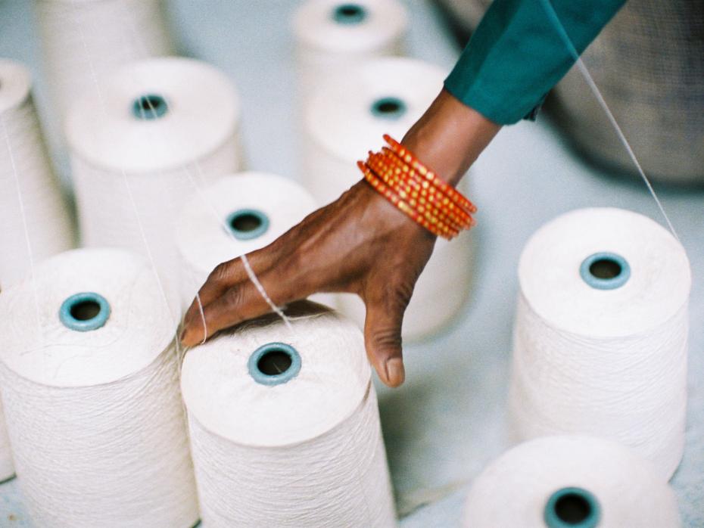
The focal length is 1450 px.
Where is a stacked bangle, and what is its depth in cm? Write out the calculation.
Position in the image: (418, 191)
Endpoints: (369, 153), (468, 228)
Size in the image = sqrt((468 - 369)**2 + (228 - 153)**2) = 124 px
Real size ~ 7.0 cm
Distance from the camera = focal length * real size / size in the image = 1450 * 7.0 / 124 = 81.9 cm
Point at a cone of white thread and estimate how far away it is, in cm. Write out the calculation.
Position in the image: (359, 133)
Endpoints: (350, 69), (437, 330)
Size in the image = sqrt((437 - 350)**2 + (330 - 69)**2) = 275 px
Real size ~ 20.6 cm
Distance from the camera = focal length * real size / size in the image = 1450 * 20.6 / 275 = 108.6 cm
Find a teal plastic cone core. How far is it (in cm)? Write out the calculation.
Position in the image: (274, 364)
Endpoints: (248, 368), (300, 359)
Size in the image = sqrt((300 - 248)**2 + (368 - 359)**2) = 53 px
Real size ~ 3.0 cm
Distance from the camera = focal length * real size / size in the image = 1450 * 3.0 / 53 = 82.1 cm
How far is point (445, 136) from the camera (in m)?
0.822
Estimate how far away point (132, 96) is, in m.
1.075
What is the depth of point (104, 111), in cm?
106.0
